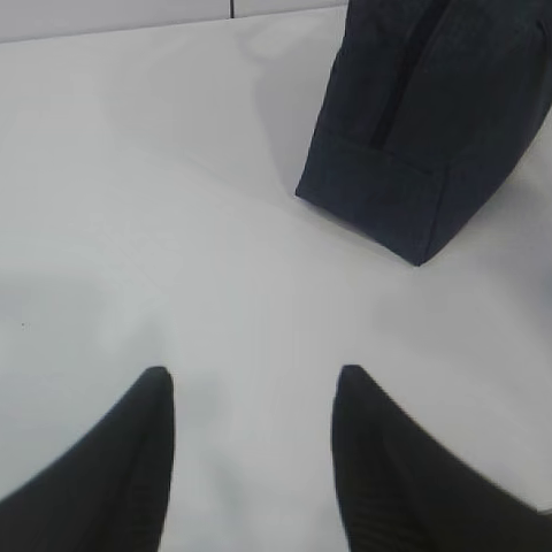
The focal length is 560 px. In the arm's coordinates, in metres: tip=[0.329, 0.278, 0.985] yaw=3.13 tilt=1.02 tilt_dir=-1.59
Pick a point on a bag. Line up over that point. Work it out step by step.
Bag: pixel (439, 114)
Going straight down, the gripper lands: below the picture
Offset right in the picture: about 0.125 m
Offset up in the picture: about 0.249 m
Picture right, in the arm's axes = (cos(yaw), sin(yaw)) = (cos(3.13), sin(3.13)) = (-1.000, 0.012)
Picture up, in the arm's axes = (-sin(yaw), cos(yaw)) = (-0.012, -1.000)
Move = offset right * picture right + offset up * picture up = 0.125 * (-1.000, 0.012) + 0.249 * (-0.012, -1.000) = (-0.128, -0.247) m
Target = tip + move = (0.329, 0.278) + (-0.128, -0.247) = (0.201, 0.031) m
Distance to move = sqrt((-0.128)^2 + (-0.247)^2) = 0.278 m
Already lined up (within 0.02 m)? 0.278 >= 0.02, so no
